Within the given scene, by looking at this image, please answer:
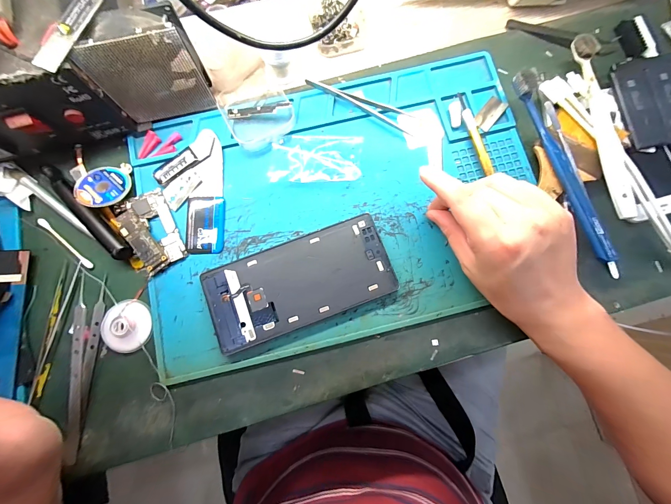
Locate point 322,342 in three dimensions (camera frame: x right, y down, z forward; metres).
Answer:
(-0.011, 0.080, 0.250)

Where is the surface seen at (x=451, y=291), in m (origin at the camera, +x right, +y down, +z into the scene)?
(0.106, 0.036, 0.257)

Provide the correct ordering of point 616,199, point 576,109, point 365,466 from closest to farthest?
1. point 616,199
2. point 576,109
3. point 365,466

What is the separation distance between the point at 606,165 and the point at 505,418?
1.068m

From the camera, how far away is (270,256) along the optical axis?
25.6 centimetres

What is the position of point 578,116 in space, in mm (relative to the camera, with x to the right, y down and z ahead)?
(228, -127, 265)

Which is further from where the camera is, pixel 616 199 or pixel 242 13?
pixel 242 13

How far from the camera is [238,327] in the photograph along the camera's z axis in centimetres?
24.5

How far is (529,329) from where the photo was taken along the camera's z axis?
0.220 metres

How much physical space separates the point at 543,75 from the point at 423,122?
0.132 meters

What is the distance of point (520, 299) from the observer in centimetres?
20.6

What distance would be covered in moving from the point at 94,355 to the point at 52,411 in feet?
0.163

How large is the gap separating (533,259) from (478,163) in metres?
0.126

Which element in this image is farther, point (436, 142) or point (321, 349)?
point (436, 142)

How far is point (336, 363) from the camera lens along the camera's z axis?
0.249 m

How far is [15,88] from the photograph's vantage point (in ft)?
0.665

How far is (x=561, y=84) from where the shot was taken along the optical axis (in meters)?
0.275

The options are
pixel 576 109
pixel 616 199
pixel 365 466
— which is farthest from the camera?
pixel 365 466

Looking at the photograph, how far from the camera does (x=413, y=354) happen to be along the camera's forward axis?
24.7 cm

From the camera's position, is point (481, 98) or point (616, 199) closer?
point (616, 199)

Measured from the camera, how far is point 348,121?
28.2 centimetres

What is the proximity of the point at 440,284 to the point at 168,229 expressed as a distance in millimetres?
256

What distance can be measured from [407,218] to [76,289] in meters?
0.312
